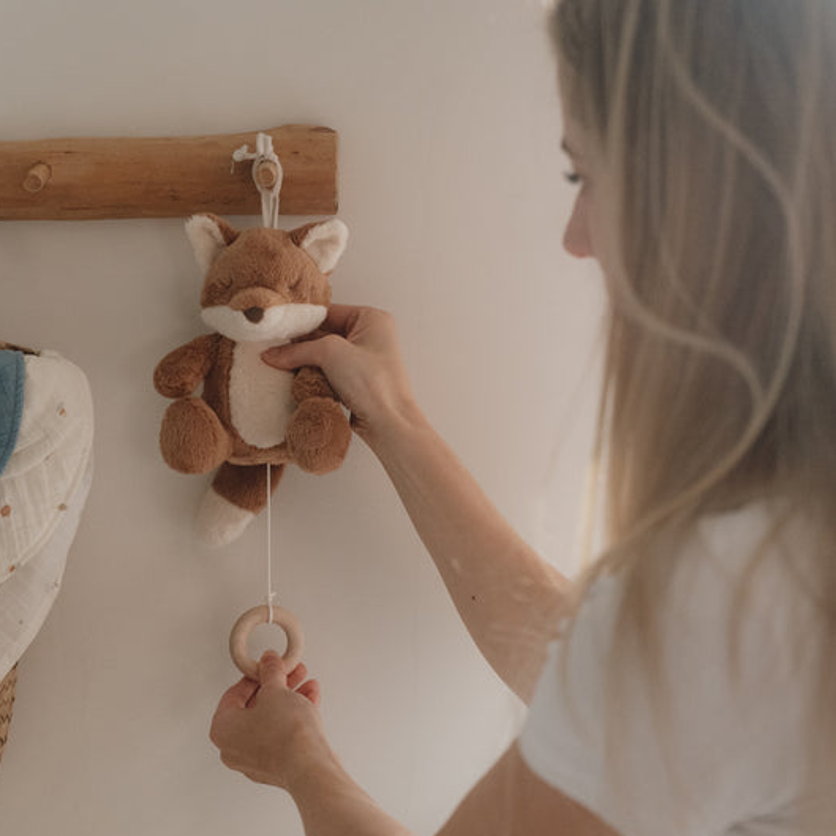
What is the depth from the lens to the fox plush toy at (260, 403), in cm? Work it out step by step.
Opposite edges: (216, 217), (220, 546)
True span parallel to the image plane ≈ 28.4 cm
Span in pixels = √((220 − 216)² + (546 − 217)²) = 329 px
Focal length ≈ 1100 px
Depth = focal length × true span ÷ span in pixels = 1100 × 28.4 ÷ 329 = 95.0 cm
